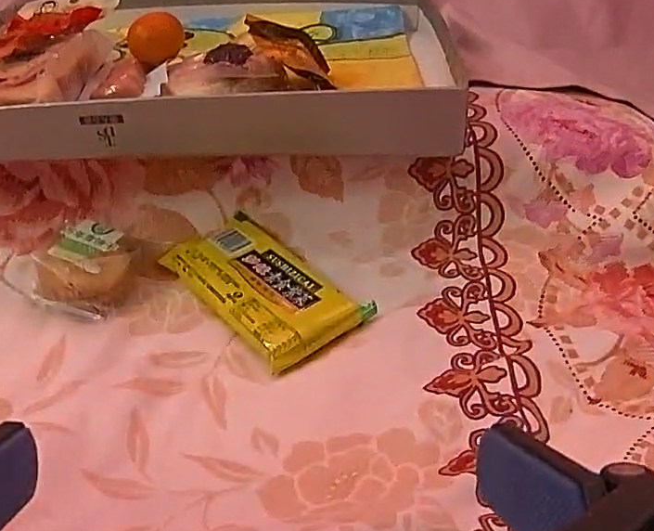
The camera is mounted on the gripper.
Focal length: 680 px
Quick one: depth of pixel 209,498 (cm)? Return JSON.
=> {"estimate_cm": 23.4}
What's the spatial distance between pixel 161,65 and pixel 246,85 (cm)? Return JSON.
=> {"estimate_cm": 8.7}
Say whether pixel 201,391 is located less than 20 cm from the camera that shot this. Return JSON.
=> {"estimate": false}
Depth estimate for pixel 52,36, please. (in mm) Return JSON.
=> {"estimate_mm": 407}
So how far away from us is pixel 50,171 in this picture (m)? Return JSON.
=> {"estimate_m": 0.393}
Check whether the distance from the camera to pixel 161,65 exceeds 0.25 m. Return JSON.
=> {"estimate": true}
